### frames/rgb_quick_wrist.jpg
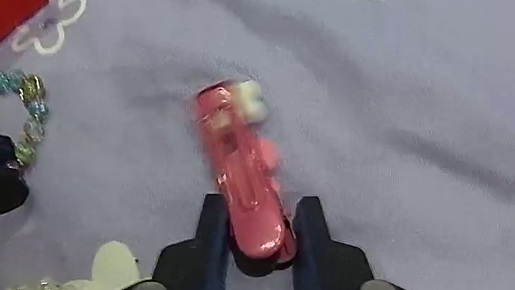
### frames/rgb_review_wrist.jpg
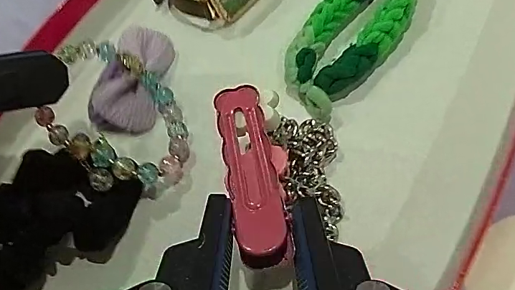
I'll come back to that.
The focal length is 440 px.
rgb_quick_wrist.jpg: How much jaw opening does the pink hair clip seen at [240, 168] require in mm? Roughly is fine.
Something like 19 mm.
